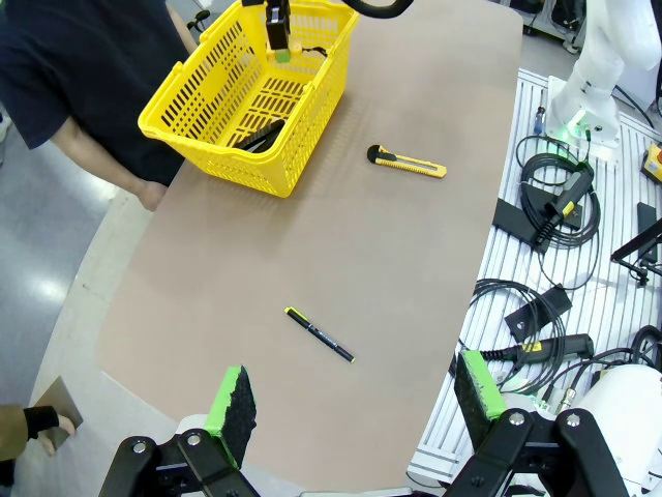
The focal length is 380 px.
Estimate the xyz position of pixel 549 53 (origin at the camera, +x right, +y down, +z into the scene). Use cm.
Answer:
(138.9, -124.1, 183.4)

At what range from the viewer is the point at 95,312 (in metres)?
1.583

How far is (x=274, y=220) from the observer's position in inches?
25.37

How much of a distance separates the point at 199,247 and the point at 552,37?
254.1cm

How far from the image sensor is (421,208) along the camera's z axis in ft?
2.039

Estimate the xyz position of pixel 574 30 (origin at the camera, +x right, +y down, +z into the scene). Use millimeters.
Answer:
(1559, -1396, 1708)

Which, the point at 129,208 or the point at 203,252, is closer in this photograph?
the point at 203,252

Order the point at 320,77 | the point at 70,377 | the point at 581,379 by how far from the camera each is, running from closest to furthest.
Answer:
the point at 320,77, the point at 581,379, the point at 70,377

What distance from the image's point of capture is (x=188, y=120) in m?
0.605

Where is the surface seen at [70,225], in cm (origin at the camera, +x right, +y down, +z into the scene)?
(-148.3, -14.6, 179.4)

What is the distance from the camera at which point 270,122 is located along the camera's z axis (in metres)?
0.710

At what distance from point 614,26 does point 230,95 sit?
0.789 meters

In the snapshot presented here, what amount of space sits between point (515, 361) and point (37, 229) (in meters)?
2.509

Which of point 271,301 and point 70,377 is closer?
point 271,301

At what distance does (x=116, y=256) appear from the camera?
5.474 ft

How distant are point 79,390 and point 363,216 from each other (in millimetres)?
1700

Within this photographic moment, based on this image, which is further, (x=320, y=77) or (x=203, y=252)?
(x=203, y=252)

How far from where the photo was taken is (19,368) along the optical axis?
1.542m

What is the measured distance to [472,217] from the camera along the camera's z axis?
607 millimetres

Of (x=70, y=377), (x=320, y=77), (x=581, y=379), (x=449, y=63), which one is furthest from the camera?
(x=70, y=377)

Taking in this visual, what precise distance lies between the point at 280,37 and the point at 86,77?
0.415 meters

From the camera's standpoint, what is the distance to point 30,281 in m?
1.715

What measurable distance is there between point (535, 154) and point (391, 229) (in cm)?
46.0
